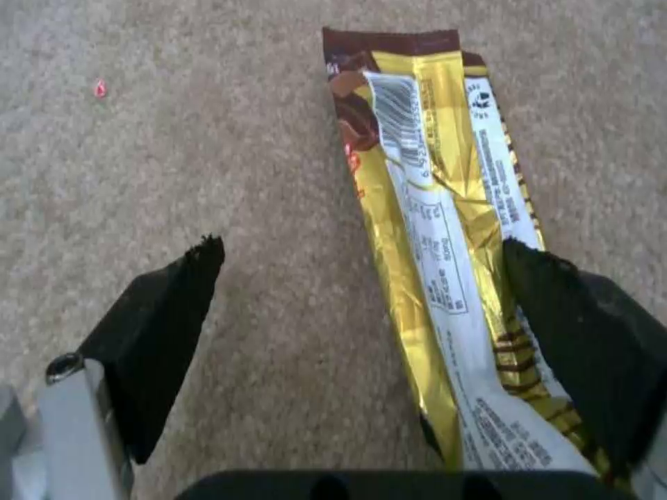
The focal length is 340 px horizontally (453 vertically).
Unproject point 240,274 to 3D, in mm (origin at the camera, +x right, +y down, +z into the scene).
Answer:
(-35, 6, 125)

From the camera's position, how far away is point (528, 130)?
0.138 m

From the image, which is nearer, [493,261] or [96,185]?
[493,261]

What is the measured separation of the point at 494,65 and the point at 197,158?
132 mm

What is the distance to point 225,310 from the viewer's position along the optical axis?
12.1 cm

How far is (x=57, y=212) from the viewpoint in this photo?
0.132 metres

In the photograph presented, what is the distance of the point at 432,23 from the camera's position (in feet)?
0.533

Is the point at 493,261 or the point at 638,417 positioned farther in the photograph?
the point at 493,261

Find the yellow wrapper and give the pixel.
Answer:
(431, 229)

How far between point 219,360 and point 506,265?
0.329 feet

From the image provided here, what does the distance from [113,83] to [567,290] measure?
18.7 cm

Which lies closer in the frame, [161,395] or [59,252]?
[161,395]

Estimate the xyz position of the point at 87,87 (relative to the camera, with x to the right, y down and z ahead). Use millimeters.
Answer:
(-113, -57, 154)

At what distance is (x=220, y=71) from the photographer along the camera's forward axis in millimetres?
153

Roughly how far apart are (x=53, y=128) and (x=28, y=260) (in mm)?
48

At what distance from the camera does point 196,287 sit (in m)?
0.100

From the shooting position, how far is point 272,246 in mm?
129

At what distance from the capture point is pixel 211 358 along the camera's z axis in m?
0.116
